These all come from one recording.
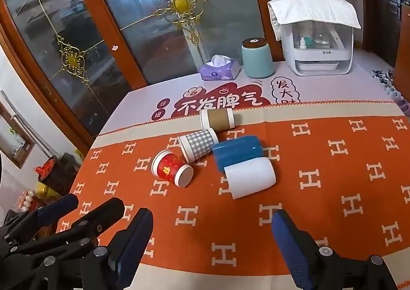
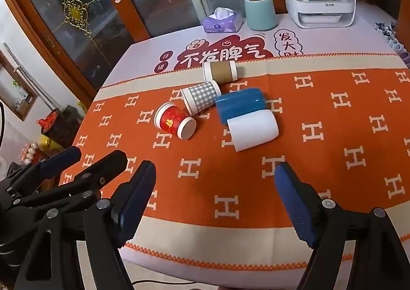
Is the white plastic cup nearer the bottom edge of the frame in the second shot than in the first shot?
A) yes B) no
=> B
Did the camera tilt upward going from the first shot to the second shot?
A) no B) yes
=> A
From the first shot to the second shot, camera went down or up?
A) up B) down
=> B
